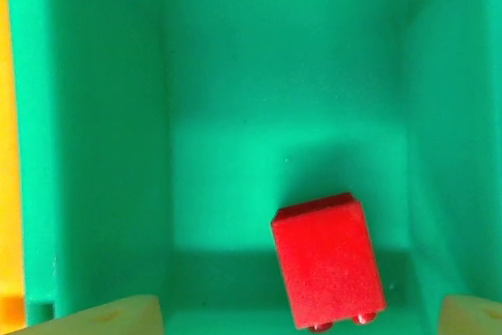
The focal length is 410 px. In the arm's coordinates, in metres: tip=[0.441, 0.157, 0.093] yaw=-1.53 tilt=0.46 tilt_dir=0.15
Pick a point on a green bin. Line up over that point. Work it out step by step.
Green bin: pixel (225, 66)
Going straight down, the gripper lands at: (305, 265)
Gap right in the image ≈ -0.033 m
Gap up in the image ≈ 0.074 m
Image right, in the arm's axes = (cos(yaw), sin(yaw)) = (cos(-1.53), sin(-1.53)) = (0.041, -0.999)
Image up, in the arm's axes = (-sin(yaw), cos(yaw)) = (0.999, 0.041)
Move = gap right × image right + gap up × image up = -0.033 × (0.041, -0.999) + 0.074 × (0.999, 0.041) = (0.073, 0.036) m
Target = tip + move = (0.441, 0.157) + (0.073, 0.036) = (0.514, 0.193) m
Distance to move = √(0.073² + 0.036²) = 0.081 m
Already lined up (within 0.02 m)? 0.081 ≥ 0.02, so no
